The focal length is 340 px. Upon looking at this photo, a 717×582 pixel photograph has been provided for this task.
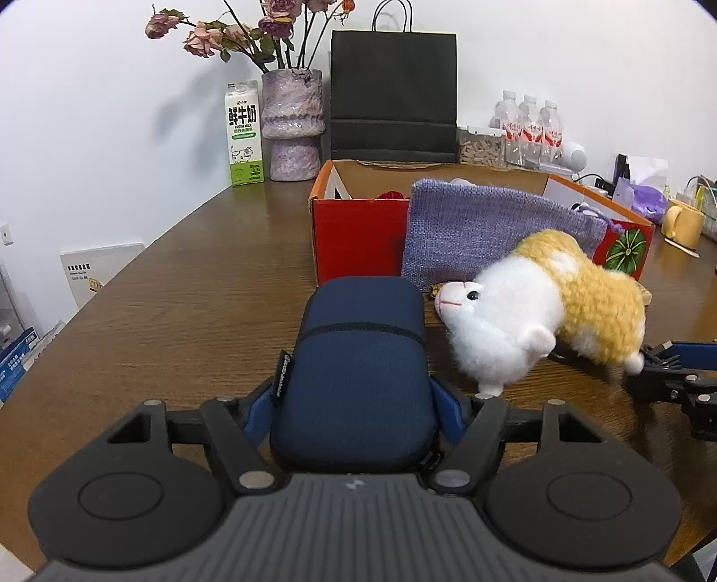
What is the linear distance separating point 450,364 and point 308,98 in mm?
598

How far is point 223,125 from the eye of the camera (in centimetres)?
68.4

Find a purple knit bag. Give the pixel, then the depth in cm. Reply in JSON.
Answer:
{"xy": [484, 229], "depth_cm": 20.2}

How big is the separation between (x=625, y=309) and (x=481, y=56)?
74.9 cm

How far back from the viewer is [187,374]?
0.593 ft

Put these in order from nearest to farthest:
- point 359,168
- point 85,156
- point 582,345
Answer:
point 582,345
point 359,168
point 85,156

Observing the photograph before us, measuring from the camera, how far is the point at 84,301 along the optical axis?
92.5 cm

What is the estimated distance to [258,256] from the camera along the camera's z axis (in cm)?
32.7

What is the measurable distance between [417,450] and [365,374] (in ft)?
0.127

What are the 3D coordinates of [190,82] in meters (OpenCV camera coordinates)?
(-0.406, -0.534, 0.620)

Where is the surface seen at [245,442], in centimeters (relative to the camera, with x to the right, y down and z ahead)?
(-2.7, 3.5, 7.4)

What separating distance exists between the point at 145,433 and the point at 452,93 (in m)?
0.703

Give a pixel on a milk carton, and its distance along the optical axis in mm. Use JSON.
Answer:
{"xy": [244, 133], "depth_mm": 614}

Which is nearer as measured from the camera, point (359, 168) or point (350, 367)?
point (350, 367)

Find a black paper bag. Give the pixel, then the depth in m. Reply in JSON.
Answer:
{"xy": [395, 93], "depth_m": 0.567}

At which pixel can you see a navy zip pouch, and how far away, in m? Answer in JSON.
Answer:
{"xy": [358, 363], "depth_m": 0.139}

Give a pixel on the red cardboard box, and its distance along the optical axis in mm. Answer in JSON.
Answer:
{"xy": [358, 237], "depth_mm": 233}

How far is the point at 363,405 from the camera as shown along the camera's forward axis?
122 millimetres

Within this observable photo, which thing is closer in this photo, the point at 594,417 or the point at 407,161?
the point at 594,417

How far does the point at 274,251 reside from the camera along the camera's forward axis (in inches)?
13.20

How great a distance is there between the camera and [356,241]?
23.4cm

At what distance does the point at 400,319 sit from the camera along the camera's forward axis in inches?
6.38
